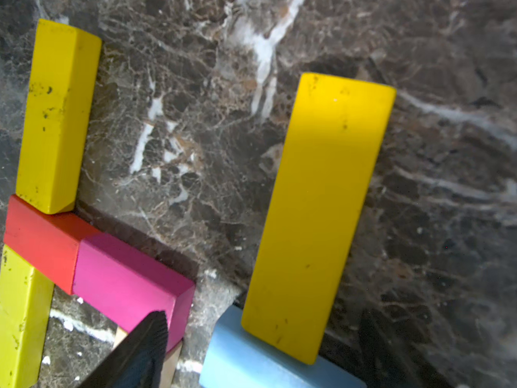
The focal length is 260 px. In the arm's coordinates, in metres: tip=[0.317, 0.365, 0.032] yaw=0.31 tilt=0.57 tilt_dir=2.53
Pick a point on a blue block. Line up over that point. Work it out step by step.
Blue block: at (246, 368)
Going straight down, the gripper lands at: (261, 321)
Error right in the picture: about -0.006 m
Error up in the picture: about -0.019 m
Picture right, in the arm's axes = (cos(yaw), sin(yaw)) = (cos(0.31), sin(0.31)) = (0.952, 0.305)
Picture up, in the arm's axes = (-sin(yaw), cos(yaw)) = (-0.305, 0.952)
Move = error right * picture right + error up * picture up = -0.006 * (0.952, 0.305) + (-0.019) * (-0.305, 0.952) = (0.000, -0.020) m
Goal = tip + move = (0.317, 0.365) + (0.000, -0.020) = (0.317, 0.345) m
Length of the move = sqrt(0.000^2 + (-0.020)^2) = 0.02000 m
Lined up before moving (within 0.02 m)? 0.02000 >= 0.02, so no
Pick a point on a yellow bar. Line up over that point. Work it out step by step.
Yellow bar: at (341, 112)
Going straight down, the gripper lands at: (261, 321)
Error right in the picture: about 0.028 m
Error up in the picture: about 0.069 m
Picture right, in the arm's axes = (cos(yaw), sin(yaw)) = (cos(0.31), sin(0.31)) = (0.952, 0.305)
Picture up, in the arm's axes = (-sin(yaw), cos(yaw)) = (-0.305, 0.952)
Move = error right * picture right + error up * picture up = 0.028 * (0.952, 0.305) + 0.069 * (-0.305, 0.952) = (0.006, 0.074) m
Goal = tip + move = (0.317, 0.365) + (0.006, 0.074) = (0.323, 0.439) m
Length of the move = sqrt(0.006^2 + 0.074^2) = 0.074 m
Lined up before moving (within 0.02 m)? 0.074 >= 0.02, so no
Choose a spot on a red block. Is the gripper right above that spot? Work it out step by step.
Red block: at (44, 237)
Going straight down, the gripper lands at: (261, 321)
Error right in the picture: about -0.123 m
Error up in the picture: about 0.017 m
Picture right, in the arm's axes = (cos(yaw), sin(yaw)) = (cos(0.31), sin(0.31)) = (0.952, 0.305)
Picture up, in the arm's axes = (-sin(yaw), cos(yaw)) = (-0.305, 0.952)
Move = error right * picture right + error up * picture up = -0.123 * (0.952, 0.305) + 0.017 * (-0.305, 0.952) = (-0.122, -0.021) m
Goal = tip + move = (0.317, 0.365) + (-0.122, -0.021) = (0.195, 0.344) m
Length of the move = sqrt((-0.122)^2 + (-0.021)^2) = 0.124 m
Lined up (within 0.02 m)? 0.124 >= 0.02, so no
